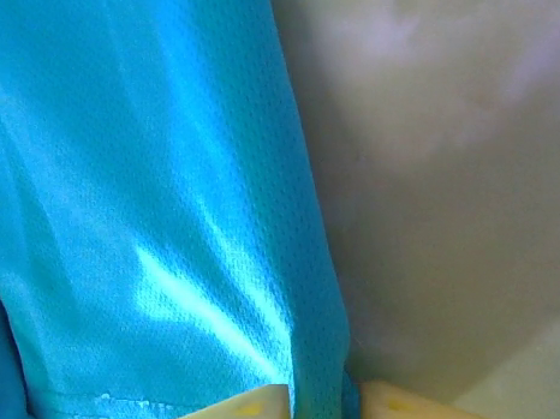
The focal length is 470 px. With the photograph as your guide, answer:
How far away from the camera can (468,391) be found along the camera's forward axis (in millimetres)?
88

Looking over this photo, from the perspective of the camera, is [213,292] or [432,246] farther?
[213,292]

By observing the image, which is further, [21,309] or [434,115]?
[21,309]

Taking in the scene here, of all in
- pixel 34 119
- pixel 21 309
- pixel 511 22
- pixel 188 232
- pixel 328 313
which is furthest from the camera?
pixel 21 309

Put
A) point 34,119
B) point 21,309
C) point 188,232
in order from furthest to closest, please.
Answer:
point 21,309
point 34,119
point 188,232

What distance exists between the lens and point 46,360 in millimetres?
160

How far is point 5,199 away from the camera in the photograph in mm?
150

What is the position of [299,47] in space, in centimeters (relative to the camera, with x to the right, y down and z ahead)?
(0.4, -3.1, 9.1)

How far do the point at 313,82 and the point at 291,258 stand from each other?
0.034m

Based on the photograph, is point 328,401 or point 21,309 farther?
point 21,309

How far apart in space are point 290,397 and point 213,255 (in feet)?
0.116

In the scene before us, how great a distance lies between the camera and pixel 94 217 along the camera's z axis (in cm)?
13.2

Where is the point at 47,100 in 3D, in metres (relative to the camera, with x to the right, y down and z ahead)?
(-0.061, -0.029, 0.127)

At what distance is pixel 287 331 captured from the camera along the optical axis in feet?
0.307

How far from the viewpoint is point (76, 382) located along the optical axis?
0.155m

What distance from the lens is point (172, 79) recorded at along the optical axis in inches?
3.87

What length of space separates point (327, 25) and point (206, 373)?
8.9 cm

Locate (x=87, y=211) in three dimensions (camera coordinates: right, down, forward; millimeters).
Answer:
(-53, 1, 133)

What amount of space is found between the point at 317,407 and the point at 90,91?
3.58 inches

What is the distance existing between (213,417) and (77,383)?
99 mm

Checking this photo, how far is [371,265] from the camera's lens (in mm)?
93

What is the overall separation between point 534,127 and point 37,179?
130mm

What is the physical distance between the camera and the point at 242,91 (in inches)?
3.39
